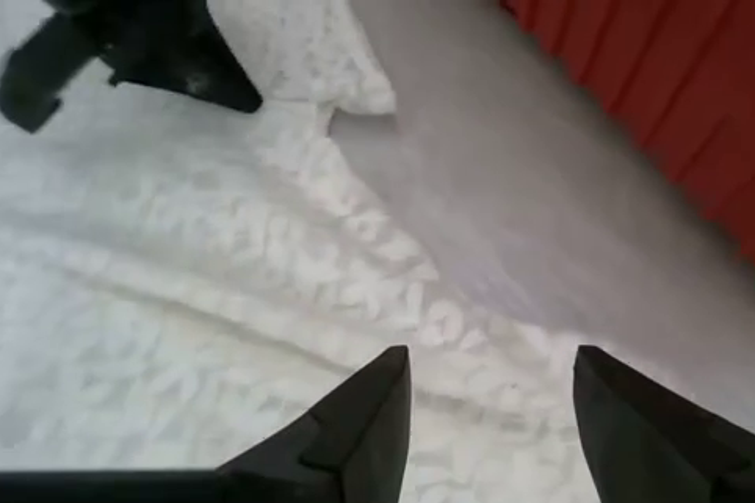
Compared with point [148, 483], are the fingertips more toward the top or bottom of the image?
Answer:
top
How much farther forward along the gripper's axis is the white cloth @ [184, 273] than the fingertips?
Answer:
0.193 metres
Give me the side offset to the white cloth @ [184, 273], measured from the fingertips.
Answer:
left 0.167 metres
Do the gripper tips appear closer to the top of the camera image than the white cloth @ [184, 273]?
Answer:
no
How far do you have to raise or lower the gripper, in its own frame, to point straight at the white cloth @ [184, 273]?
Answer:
down 0.046 metres
